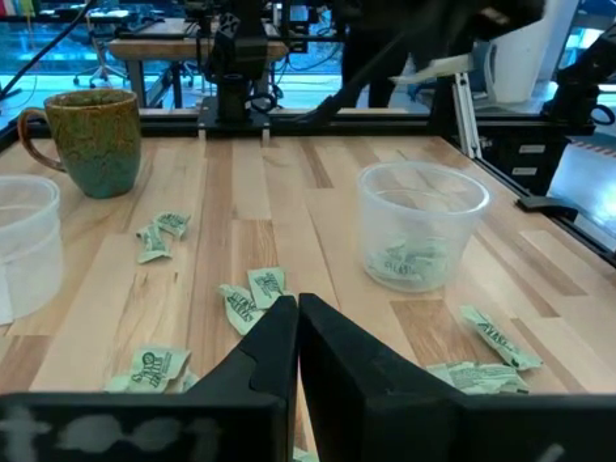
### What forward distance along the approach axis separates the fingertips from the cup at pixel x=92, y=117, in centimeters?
~39.3 centimeters

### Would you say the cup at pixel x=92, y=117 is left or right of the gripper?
Left

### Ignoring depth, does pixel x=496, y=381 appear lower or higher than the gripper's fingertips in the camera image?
Lower

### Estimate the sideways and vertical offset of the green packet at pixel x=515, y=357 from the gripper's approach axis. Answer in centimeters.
Right by 17.5 centimeters, down by 13.0 centimeters

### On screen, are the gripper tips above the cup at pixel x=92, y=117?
No

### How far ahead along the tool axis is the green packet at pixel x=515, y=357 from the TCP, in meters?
~0.163 meters

